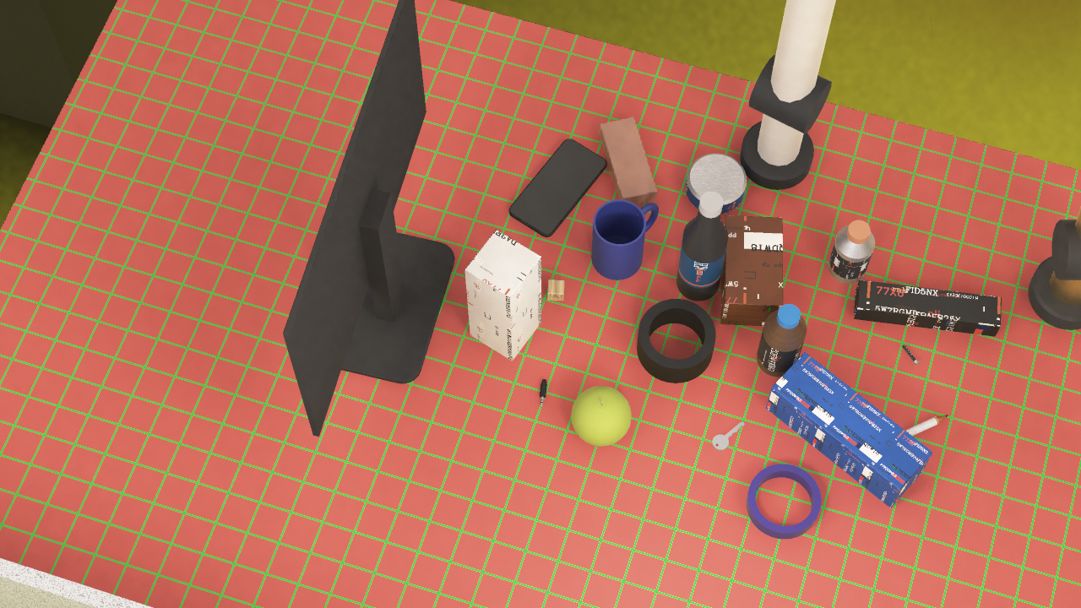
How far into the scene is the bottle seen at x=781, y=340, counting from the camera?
2.43 m
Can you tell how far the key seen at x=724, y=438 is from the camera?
2.48 m
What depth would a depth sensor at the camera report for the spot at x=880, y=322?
2.56 m
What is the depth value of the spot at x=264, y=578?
2.40 m
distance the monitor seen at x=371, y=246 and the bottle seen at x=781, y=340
0.55 m
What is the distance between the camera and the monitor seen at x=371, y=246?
2.35 m
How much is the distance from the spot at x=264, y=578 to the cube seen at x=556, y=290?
0.56 m
